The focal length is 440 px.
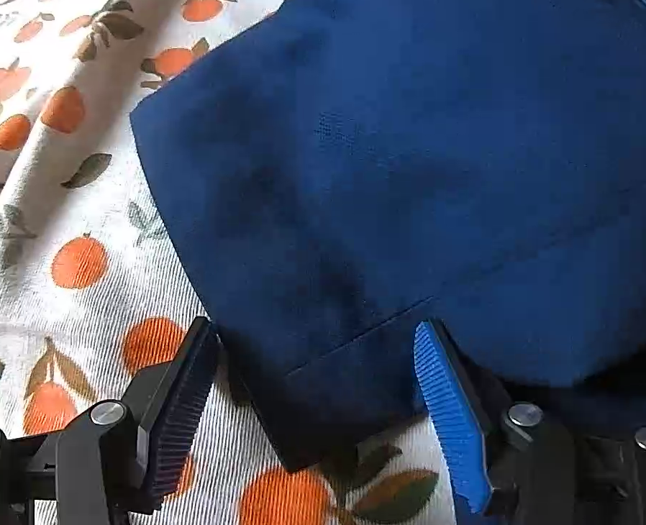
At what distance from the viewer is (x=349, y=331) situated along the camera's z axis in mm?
123

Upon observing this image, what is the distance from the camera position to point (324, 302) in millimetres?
125

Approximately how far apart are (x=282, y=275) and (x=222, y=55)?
0.094 m

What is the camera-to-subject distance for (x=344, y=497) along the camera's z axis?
0.363 ft

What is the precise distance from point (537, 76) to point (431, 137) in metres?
0.051

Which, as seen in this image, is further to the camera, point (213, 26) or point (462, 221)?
point (213, 26)

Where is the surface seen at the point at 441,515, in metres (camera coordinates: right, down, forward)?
(0.033, 0.072, 0.107)

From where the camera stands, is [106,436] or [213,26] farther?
[213,26]

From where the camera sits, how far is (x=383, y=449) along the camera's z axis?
4.61 inches

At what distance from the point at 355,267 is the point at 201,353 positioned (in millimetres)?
50

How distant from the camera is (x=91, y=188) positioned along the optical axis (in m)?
0.146

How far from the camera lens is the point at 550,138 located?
12.5cm

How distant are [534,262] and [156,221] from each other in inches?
4.75

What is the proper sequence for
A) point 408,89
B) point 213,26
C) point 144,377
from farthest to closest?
point 213,26 → point 408,89 → point 144,377

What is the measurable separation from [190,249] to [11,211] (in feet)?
0.241

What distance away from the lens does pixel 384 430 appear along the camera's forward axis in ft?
0.392

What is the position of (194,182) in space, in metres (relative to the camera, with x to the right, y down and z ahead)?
(-0.042, -0.025, 0.137)

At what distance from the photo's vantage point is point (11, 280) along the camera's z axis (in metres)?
0.125

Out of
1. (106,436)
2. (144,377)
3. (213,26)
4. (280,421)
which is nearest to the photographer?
(106,436)

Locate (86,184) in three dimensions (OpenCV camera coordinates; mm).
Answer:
(-88, -27, 147)

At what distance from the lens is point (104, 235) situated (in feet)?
0.452

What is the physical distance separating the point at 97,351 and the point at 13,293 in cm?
4.0

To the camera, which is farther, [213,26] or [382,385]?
[213,26]
